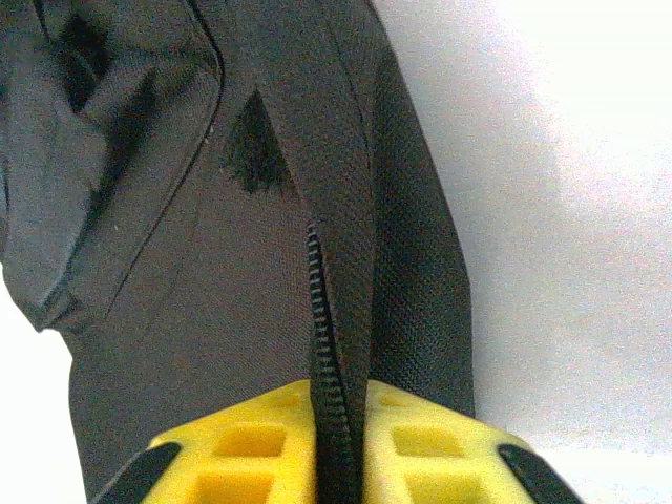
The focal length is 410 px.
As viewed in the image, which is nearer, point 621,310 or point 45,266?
point 621,310

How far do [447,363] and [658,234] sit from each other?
0.058m

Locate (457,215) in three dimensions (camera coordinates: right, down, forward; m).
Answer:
(0.038, -0.010, 0.124)

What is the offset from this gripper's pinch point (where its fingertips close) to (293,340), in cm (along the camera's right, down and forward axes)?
(-1.7, 0.1, 6.7)

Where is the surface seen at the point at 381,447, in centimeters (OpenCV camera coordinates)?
(0.8, 3.0, 6.3)

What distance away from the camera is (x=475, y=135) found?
0.115 m

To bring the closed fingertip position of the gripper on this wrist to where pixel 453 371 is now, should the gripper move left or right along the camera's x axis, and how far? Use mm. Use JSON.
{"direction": "right", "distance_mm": 31}

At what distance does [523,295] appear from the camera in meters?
0.117

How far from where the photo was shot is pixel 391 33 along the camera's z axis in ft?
0.406

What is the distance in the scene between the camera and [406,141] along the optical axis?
11.8 cm

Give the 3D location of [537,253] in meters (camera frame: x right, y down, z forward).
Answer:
(0.056, 0.001, 0.112)

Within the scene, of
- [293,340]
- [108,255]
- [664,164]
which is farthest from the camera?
[108,255]

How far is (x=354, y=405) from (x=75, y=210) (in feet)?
0.693

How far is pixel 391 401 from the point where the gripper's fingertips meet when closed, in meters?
0.018

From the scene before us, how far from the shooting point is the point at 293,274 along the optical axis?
0.155m

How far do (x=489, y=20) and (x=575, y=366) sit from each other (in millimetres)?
96

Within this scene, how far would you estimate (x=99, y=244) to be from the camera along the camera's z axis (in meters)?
0.220

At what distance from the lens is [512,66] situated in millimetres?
105

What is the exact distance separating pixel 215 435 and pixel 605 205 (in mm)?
100

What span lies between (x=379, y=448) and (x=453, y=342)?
56 millimetres

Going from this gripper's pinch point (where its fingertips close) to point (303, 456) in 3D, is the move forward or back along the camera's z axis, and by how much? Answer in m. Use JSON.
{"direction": "back", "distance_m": 0.032}

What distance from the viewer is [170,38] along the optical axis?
160 millimetres

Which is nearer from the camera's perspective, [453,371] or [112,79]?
[453,371]

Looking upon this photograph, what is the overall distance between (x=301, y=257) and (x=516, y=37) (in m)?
0.094

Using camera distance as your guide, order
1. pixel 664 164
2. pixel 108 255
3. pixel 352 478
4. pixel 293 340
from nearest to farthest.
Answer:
1. pixel 352 478
2. pixel 664 164
3. pixel 293 340
4. pixel 108 255

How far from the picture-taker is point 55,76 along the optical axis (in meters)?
0.199

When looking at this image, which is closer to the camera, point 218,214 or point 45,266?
point 218,214
